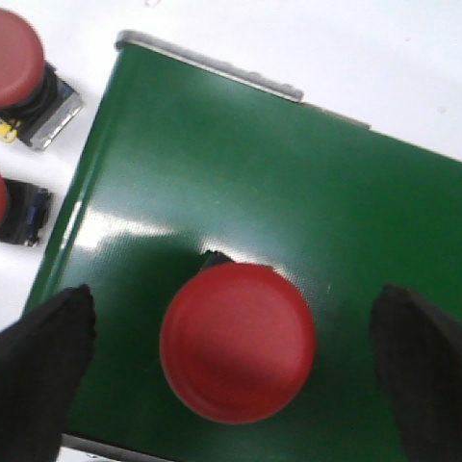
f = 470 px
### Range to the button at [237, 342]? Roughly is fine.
Approximately 5 in.

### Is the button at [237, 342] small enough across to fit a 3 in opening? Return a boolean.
True

